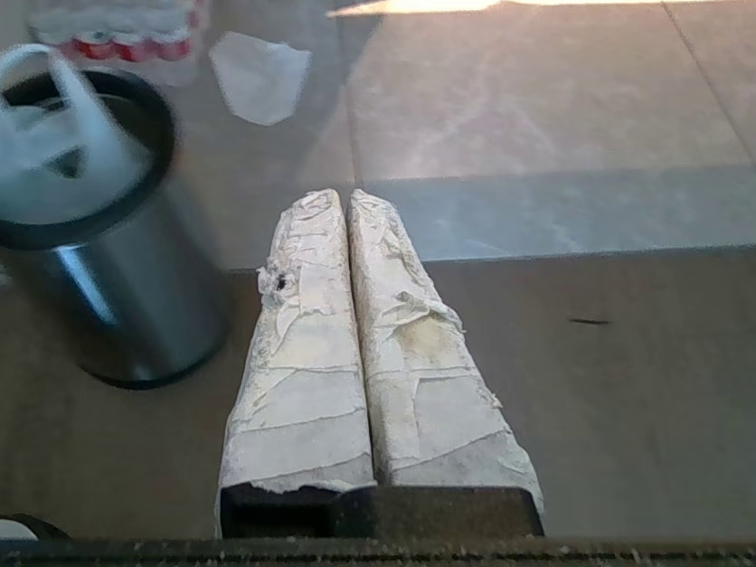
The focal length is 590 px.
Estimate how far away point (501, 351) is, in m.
0.769
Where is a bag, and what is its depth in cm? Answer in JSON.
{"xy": [59, 161], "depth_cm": 55.7}
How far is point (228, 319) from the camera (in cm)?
77.8
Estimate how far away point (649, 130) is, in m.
0.955
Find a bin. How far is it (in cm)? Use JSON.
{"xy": [115, 267], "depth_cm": 52.4}
